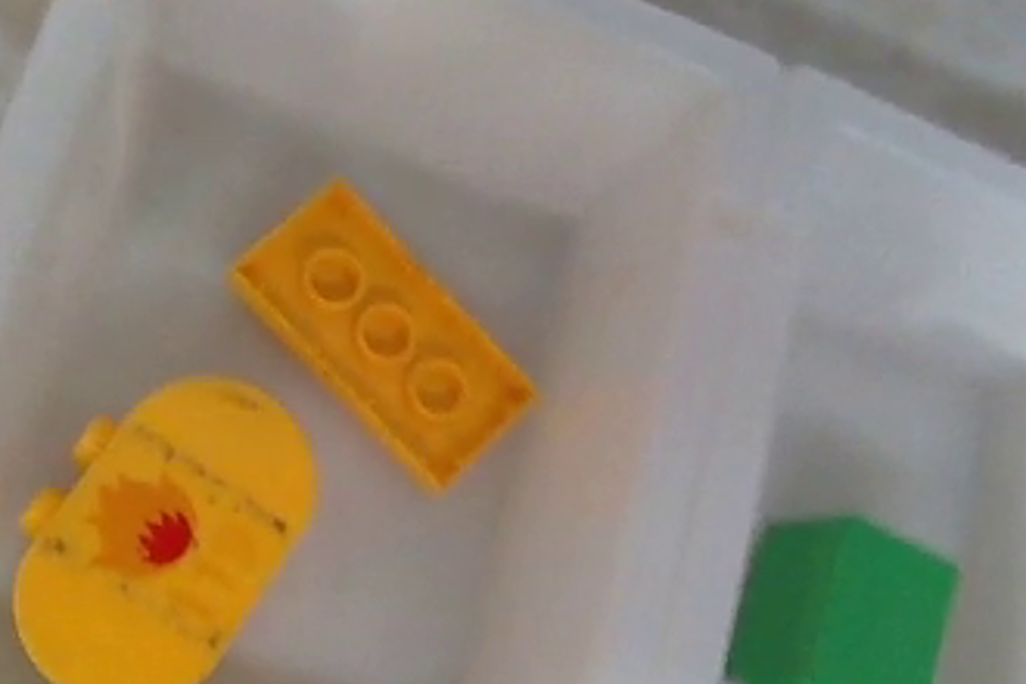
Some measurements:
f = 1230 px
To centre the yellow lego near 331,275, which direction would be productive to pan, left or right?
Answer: left
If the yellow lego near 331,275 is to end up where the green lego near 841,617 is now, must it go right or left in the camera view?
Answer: right
